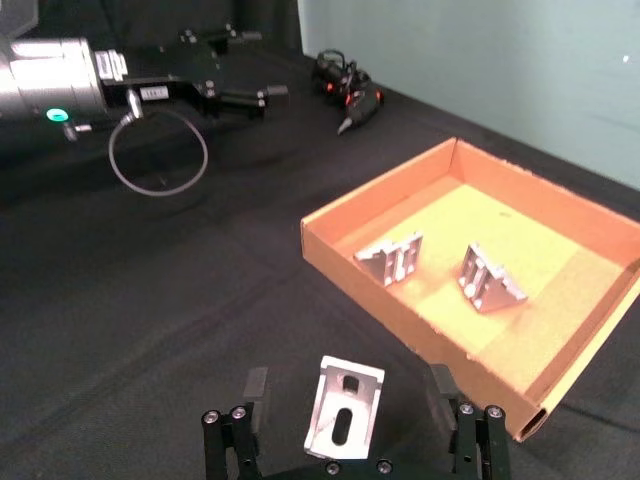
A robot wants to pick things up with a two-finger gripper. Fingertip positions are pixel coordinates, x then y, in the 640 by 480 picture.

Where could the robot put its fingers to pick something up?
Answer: [[446, 255], [528, 318]]

